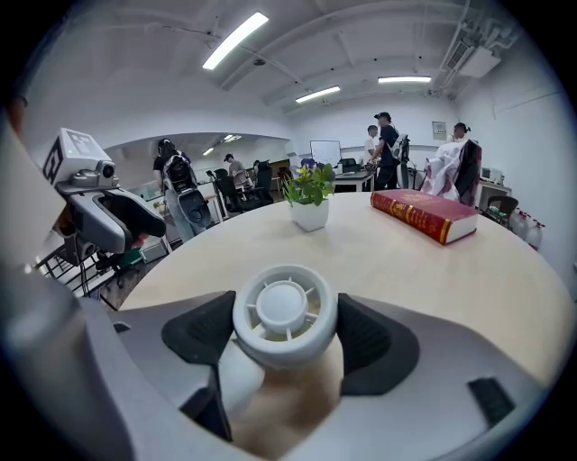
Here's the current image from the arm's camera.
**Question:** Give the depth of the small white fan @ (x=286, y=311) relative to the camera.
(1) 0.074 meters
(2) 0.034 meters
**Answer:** 1

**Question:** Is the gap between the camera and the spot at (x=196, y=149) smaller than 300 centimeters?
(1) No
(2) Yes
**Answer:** 1

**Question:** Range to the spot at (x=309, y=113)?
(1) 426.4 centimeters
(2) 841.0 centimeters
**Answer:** 1

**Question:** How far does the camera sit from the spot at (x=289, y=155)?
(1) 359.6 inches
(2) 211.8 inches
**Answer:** 2

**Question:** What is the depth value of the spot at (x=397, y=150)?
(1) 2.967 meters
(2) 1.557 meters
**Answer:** 2

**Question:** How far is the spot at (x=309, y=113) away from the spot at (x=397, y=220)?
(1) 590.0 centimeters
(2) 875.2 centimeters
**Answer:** 1

